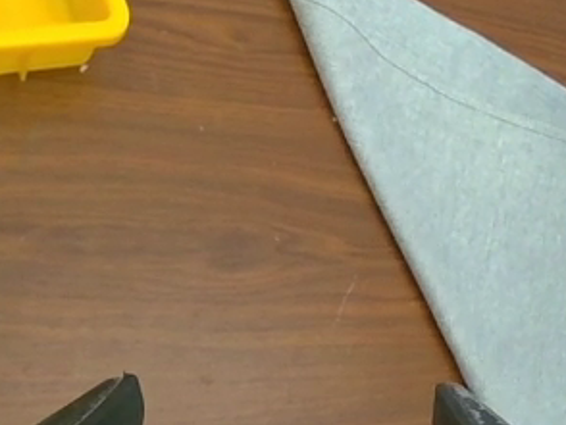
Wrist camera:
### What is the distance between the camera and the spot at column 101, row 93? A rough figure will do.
21 inches

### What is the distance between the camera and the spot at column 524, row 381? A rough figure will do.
23 inches

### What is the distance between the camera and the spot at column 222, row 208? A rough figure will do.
21 inches

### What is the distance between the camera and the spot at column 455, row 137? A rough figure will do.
25 inches

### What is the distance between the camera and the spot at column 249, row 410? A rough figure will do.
19 inches

